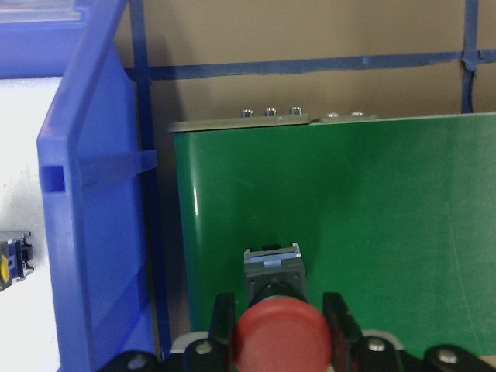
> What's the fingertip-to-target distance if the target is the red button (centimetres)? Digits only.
2.5
